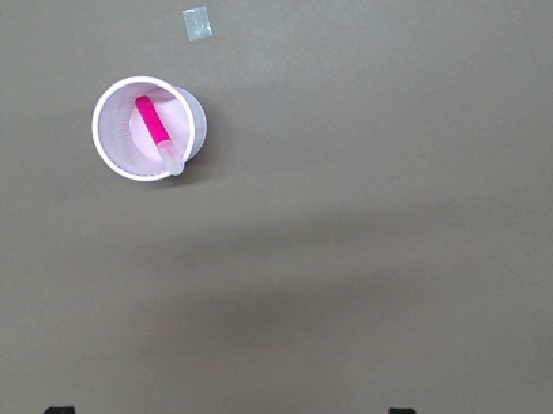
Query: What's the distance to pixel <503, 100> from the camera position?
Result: 0.545 meters
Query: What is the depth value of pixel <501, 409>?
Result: 0.607 meters
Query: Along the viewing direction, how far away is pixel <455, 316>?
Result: 0.587 meters
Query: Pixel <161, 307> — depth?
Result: 0.588 meters
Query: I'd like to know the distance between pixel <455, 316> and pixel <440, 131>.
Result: 0.206 meters
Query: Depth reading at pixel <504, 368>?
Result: 0.598 meters
